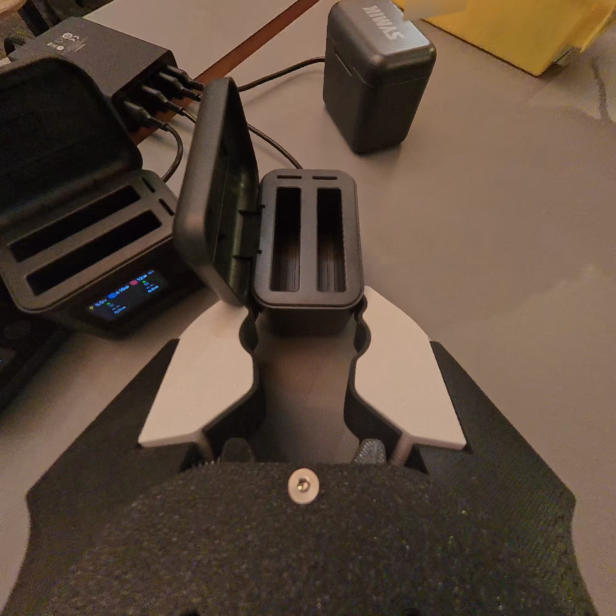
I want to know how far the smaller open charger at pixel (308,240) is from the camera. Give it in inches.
4.5in
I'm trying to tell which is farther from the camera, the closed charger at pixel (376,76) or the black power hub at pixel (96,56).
the black power hub
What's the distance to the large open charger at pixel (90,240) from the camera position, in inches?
4.5in
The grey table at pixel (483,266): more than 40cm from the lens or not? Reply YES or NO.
NO
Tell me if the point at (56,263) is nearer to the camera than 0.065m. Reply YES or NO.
NO
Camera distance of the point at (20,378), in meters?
0.128m
